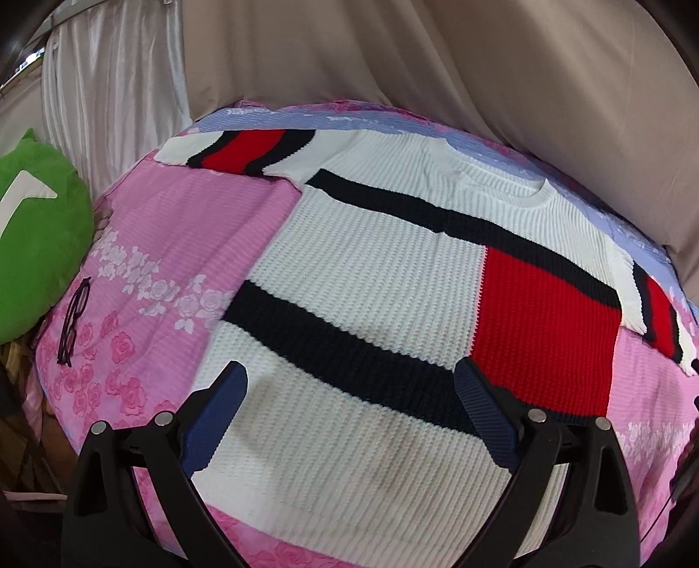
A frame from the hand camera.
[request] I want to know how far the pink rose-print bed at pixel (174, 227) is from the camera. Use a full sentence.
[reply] The camera is separated from the pink rose-print bed at pixel (174, 227) by 31.3 centimetres.
